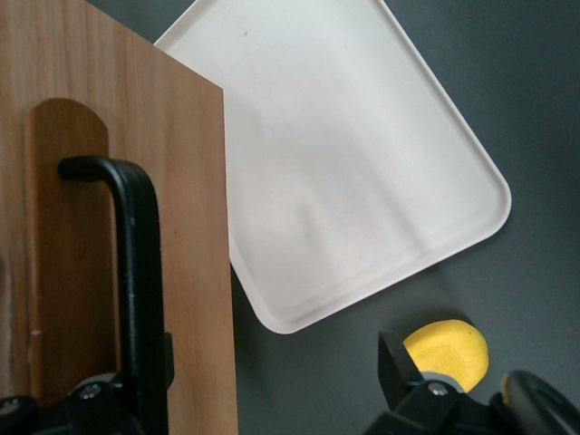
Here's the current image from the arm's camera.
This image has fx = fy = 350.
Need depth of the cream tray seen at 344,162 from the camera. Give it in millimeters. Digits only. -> 346
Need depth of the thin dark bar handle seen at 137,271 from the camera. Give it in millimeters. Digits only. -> 111
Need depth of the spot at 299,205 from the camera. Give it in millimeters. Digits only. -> 365
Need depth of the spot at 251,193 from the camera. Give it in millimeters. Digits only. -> 387
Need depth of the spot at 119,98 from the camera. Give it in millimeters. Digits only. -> 162
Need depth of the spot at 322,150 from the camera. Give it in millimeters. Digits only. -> 354
